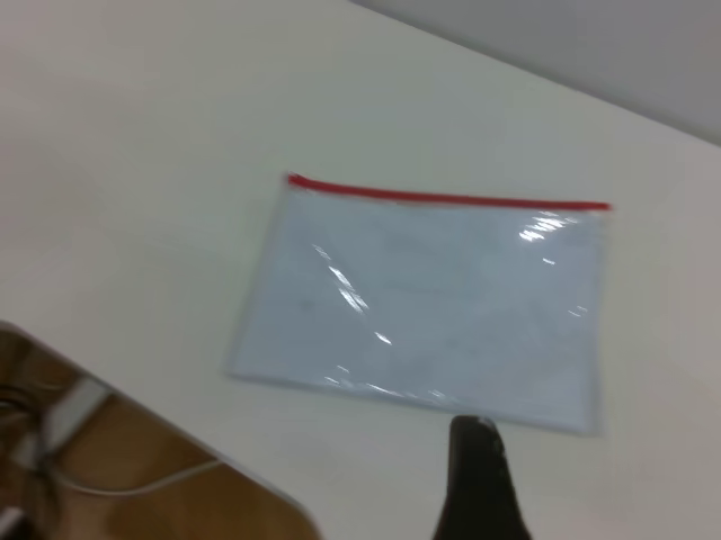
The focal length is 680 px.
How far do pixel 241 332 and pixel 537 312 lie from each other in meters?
0.266

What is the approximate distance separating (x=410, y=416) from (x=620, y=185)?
33.9 centimetres

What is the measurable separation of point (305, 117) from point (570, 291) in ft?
1.119

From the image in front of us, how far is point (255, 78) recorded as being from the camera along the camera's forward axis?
2.608 ft

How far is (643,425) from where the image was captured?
0.562 meters

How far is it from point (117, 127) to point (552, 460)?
21.71 inches

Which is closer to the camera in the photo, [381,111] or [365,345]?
[365,345]

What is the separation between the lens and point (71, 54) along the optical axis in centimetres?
81.1

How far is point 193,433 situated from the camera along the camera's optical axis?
55.3 cm

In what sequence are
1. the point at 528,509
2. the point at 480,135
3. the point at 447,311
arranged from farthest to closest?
the point at 480,135 → the point at 447,311 → the point at 528,509

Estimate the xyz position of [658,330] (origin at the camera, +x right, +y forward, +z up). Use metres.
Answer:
(0.269, 0.611, -0.048)

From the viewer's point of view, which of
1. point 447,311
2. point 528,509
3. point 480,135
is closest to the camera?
point 528,509

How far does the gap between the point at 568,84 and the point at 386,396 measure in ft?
1.529

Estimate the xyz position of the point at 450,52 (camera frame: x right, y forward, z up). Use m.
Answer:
(0.115, 0.826, 0.269)

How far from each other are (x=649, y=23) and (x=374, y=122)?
0.979 feet

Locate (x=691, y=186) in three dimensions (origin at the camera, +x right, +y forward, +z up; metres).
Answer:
(0.343, 0.706, 0.092)

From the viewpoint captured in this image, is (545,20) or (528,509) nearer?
(528,509)

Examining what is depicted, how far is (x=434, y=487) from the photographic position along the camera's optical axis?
530mm

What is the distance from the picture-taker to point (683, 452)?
55.0 centimetres

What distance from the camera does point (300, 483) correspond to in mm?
529

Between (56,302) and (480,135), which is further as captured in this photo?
(480,135)

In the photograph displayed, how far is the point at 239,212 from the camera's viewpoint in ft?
2.242

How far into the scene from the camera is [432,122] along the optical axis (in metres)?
0.757
